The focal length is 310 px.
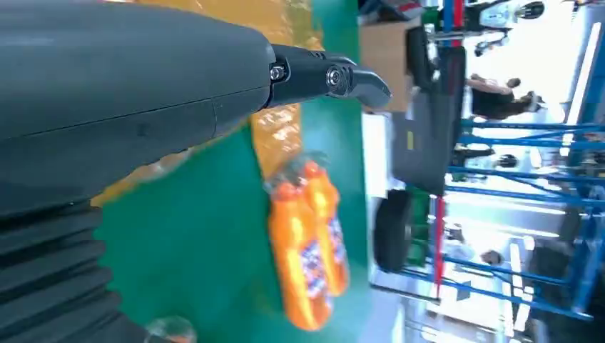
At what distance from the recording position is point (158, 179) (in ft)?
1.001

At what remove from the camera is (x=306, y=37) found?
0.511m

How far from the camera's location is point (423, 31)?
0.653 meters
